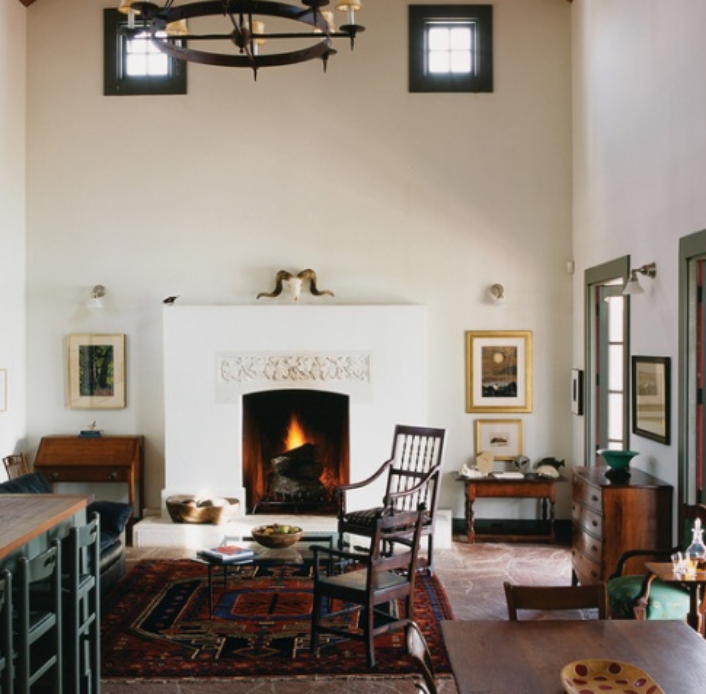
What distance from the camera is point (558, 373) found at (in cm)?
941

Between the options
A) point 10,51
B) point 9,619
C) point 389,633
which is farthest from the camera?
point 10,51

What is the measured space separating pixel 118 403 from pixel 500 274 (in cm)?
438

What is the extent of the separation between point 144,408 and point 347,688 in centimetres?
506

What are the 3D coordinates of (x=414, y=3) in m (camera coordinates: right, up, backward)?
(0.66, 3.74, -9.44)

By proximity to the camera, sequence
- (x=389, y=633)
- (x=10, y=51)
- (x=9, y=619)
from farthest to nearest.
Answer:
(x=10, y=51), (x=389, y=633), (x=9, y=619)

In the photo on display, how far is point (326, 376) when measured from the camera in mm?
9204

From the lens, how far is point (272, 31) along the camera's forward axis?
9.19 m

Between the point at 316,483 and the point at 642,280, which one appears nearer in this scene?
the point at 642,280

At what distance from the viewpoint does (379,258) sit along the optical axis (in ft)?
30.9

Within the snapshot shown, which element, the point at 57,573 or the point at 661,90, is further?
the point at 661,90

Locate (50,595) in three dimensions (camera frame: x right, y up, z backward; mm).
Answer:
(-1521, -1251, -4363)

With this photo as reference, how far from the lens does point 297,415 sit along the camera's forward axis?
968 cm

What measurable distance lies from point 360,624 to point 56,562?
2.73 meters

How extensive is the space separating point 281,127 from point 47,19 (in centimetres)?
283

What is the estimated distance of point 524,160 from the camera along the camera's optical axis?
9396 millimetres

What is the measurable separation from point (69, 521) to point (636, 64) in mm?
5559

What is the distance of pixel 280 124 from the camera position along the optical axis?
942 centimetres

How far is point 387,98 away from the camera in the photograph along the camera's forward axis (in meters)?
9.43

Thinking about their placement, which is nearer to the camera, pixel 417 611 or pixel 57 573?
pixel 57 573

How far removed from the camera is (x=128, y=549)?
879cm

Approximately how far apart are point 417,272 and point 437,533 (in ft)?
9.09

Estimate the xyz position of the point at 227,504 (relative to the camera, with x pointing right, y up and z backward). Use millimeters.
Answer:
(-1286, -1615, -8915)
